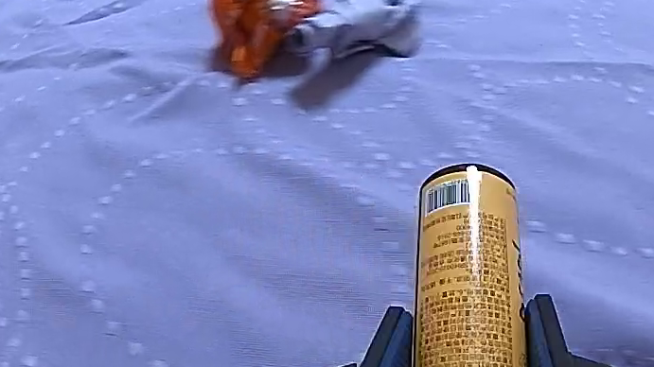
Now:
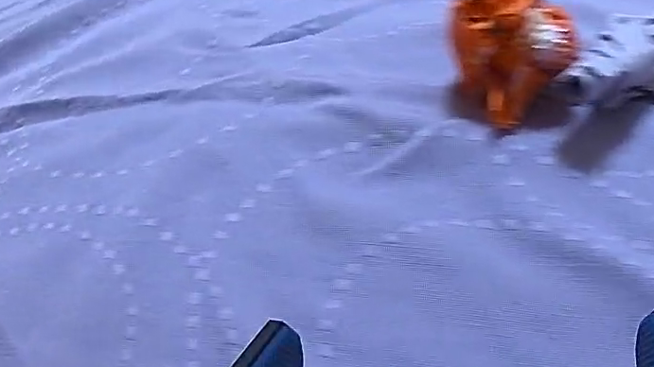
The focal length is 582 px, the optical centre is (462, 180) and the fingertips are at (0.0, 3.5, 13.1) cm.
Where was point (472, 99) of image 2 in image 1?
[225, 55]
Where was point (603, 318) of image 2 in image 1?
[301, 219]
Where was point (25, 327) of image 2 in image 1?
out of view
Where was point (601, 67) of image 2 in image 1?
[324, 21]
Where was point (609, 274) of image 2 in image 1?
[311, 186]
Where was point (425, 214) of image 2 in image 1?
[176, 146]
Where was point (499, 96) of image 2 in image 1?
[241, 49]
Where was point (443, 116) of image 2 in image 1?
[202, 71]
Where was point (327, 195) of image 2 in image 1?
[105, 135]
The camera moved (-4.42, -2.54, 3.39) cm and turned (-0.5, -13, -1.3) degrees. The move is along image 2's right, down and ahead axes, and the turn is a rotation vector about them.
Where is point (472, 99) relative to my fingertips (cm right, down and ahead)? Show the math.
Match in image 1: (225, 55)
Lens distortion: too large to triangulate
Depth by eye ≈ 19.8 cm
Right of the camera = (x − centre x) × depth / focal length = (472 − 462) × 19.8 / 582 = 0.3 cm
Down from the camera = (y − centre y) × depth / focal length = (99 − 180) × 19.8 / 582 = -2.8 cm
Offset = (right, down, depth) − fingertips = (0.3, -2.8, 19.8) − (0.0, 3.5, 13.1) = (0.3, -6.3, 6.7) cm
Would the fingertips close on that exact spot? no
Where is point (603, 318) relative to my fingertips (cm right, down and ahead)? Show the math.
Match in image 1: (301, 219)
Lens distortion: small
Corrected for the turn = (301, 219) rotated by (0.5, 13, 1.3) degrees = (436, 211)
Shift in x = 436 − 603 = -167 px
Pixels from centre = 436 − 462 = -26 px
Depth = (focal length × move right − pixels from centre × move ahead) / shift = (582 × (-4.42) − (-26) × 3.39) / (-167) = (-2572.44 − (-88.14)) / (-167) = -2484.3 / (-167) = 14.9 cm
Right of the camera ≈ 3.8 cm
Down from the camera ≈ 3.7 cm
Offset = (right, down, depth) − fingertips = (3.8, 3.7, 14.9) − (0.0, 3.5, 13.1) = (3.8, 0.2, 1.8) cm
Would the fingertips close on that exact spot? no
